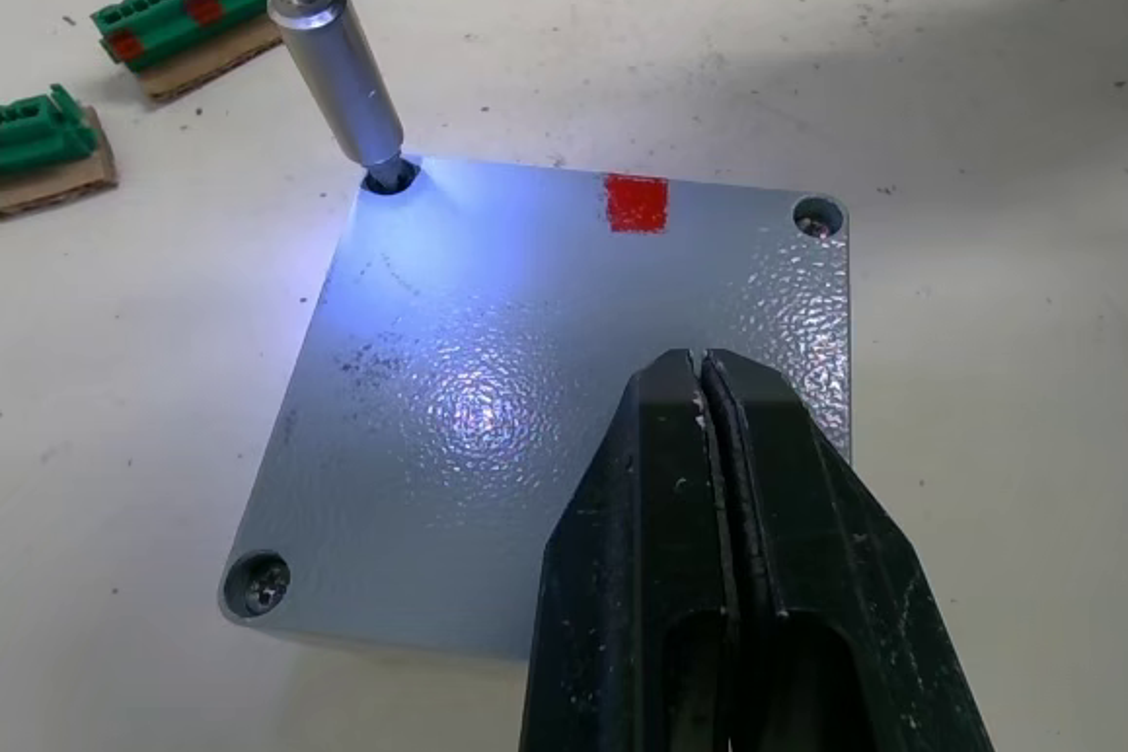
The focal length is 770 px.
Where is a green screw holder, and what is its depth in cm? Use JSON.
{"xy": [45, 131], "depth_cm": 17.5}
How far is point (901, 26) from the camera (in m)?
0.218
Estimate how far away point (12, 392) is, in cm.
16.3
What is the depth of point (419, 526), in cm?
9.9
